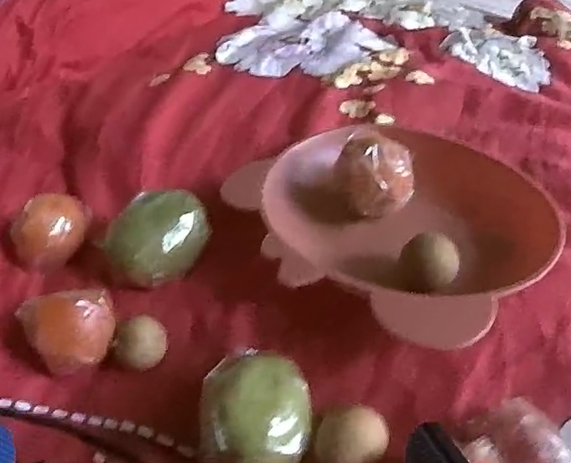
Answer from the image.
From the viewpoint of this photo, the small brown round fruit at x=428, y=259 is 21.6 cm away.
Along the camera's viewing axis, the pink bowl at x=507, y=213 is 25.0 cm out.
The camera is separated from the orange at x=68, y=331 by 19.4 cm.
The camera depth at pixel x=237, y=160 is 31.2 cm.
The pink bowl at x=507, y=213 and the small brown round fruit at x=428, y=259 are 6.8 cm apart.
From the viewpoint of this photo, pixel x=416, y=328 is 17.6 cm away.
